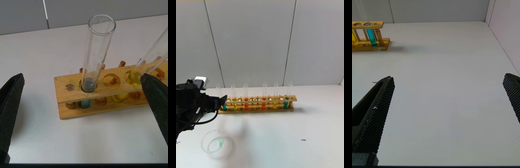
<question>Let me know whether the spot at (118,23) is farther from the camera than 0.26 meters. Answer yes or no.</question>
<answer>yes</answer>
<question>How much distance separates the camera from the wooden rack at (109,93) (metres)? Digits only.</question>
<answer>0.192</answer>
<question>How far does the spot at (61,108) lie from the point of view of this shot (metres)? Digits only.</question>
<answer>0.257</answer>
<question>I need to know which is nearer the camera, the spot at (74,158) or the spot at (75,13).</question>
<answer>spot at (74,158)</answer>
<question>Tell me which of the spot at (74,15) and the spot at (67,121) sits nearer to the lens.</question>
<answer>spot at (67,121)</answer>
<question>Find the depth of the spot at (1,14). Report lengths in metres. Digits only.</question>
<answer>0.295</answer>
